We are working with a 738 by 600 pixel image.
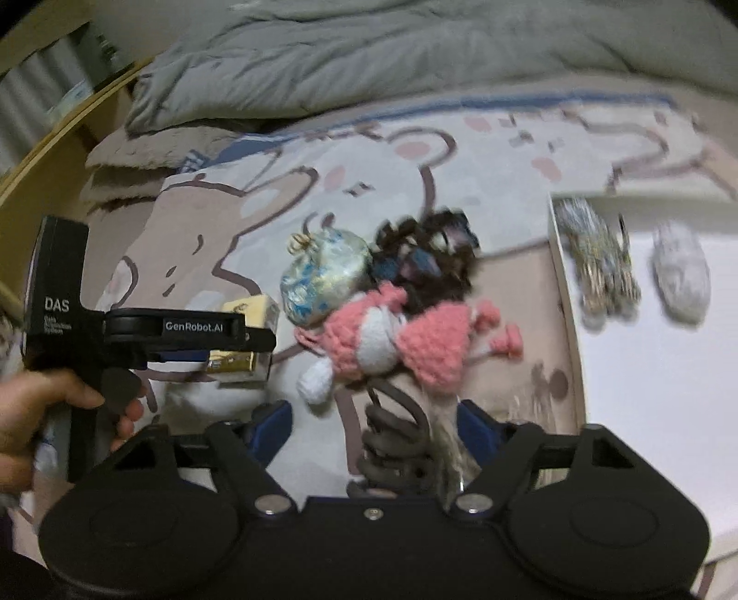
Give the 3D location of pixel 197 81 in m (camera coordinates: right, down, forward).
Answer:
(-0.374, -0.498, 0.513)

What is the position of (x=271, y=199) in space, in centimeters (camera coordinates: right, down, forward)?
(-14.4, -16.7, 43.6)

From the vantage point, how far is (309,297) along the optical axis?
273 millimetres

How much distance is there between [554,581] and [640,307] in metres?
0.26

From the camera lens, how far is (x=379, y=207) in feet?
1.18

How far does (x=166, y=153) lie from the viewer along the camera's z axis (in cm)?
56.3

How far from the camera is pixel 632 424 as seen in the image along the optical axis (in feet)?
0.57

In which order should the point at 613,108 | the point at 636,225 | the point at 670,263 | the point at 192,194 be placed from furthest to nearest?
the point at 192,194
the point at 613,108
the point at 636,225
the point at 670,263

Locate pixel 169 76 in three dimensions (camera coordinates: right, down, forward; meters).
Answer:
(-0.438, -0.516, 0.485)

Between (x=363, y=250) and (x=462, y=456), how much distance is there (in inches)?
6.90

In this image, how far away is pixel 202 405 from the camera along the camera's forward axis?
28.7cm

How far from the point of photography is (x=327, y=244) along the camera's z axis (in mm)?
290

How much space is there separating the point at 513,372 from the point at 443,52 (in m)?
0.61

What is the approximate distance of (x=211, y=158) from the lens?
22.90 inches

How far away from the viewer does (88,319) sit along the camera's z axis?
0.459ft

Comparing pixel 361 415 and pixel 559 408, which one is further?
pixel 361 415

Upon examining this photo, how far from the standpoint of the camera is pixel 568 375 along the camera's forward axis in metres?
0.21

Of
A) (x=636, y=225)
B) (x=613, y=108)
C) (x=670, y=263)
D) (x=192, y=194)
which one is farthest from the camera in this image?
(x=192, y=194)

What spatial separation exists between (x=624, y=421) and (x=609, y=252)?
0.410 ft

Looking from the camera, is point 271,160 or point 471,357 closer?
point 471,357

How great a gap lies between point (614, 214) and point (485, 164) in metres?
0.17

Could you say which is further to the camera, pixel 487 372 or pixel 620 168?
pixel 620 168

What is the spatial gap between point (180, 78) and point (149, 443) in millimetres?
789
